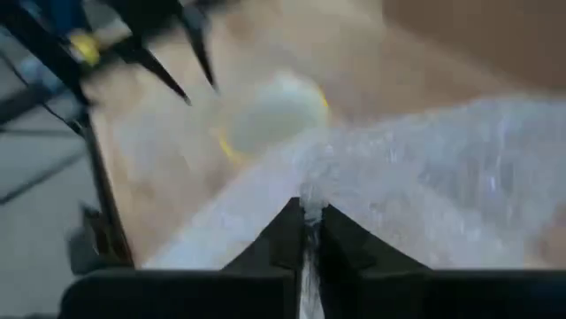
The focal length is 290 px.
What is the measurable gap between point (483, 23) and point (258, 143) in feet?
0.929

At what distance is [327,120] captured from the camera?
14.09 inches

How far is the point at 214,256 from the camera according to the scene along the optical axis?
0.282 meters

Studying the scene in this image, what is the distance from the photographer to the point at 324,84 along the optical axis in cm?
40.4

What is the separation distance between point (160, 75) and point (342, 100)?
0.737 ft

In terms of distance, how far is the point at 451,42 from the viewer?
0.353 meters

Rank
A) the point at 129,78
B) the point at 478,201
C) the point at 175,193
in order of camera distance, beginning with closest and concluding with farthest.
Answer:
1. the point at 478,201
2. the point at 175,193
3. the point at 129,78

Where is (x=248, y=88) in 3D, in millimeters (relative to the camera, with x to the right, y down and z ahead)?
(-54, -112, 446)

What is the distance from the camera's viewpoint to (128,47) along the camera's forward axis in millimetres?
310

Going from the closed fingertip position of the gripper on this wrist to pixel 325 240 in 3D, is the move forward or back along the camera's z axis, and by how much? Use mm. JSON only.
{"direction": "back", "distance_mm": 32}

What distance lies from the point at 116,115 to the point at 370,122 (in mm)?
417

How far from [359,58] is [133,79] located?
1.373 ft

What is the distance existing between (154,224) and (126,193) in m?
0.075

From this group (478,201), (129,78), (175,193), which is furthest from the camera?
(129,78)

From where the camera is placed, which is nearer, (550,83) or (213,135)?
(550,83)

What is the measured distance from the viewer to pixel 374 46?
1.407 ft

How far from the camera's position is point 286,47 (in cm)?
48.9

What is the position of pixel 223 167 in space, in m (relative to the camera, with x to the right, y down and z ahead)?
(-0.073, 0.008, 0.354)

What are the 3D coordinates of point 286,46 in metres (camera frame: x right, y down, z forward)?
(0.006, -0.195, 0.491)

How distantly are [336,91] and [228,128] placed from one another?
15.5 centimetres

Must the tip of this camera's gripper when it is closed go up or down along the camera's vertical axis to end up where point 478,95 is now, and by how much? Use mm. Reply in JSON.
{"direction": "up", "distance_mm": 93}

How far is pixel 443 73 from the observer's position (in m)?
0.357

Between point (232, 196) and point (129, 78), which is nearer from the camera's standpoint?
point (232, 196)

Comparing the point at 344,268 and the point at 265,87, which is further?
the point at 265,87

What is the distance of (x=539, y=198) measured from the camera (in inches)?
9.51

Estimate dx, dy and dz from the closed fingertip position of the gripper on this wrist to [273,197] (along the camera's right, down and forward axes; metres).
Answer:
(-0.020, 0.020, 0.198)

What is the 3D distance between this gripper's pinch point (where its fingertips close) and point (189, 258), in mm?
221
